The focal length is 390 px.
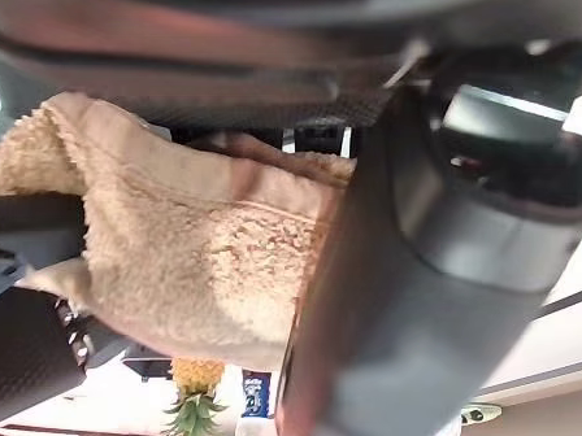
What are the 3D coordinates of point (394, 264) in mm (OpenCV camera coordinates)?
(17, 8, 63)

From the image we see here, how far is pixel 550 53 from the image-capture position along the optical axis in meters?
0.06

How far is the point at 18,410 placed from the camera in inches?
7.18

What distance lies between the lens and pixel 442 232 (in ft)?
0.19

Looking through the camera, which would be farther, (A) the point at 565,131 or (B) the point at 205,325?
(B) the point at 205,325

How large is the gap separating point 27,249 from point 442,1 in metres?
0.13

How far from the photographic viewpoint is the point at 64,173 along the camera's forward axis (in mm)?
128

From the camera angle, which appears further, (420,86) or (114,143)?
(114,143)

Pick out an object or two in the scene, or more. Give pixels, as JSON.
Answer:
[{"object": "cloth", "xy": [183, 249]}]

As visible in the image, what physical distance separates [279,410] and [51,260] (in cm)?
8.9

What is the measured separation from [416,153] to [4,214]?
0.413 ft

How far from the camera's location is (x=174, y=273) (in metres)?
0.11

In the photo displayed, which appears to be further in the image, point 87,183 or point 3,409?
point 3,409

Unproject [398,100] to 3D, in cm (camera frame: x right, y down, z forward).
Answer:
(1.7, -1.8, 6.2)

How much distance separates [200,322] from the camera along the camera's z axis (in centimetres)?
11.3

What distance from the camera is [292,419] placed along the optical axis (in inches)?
3.65

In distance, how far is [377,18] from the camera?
0.05 metres
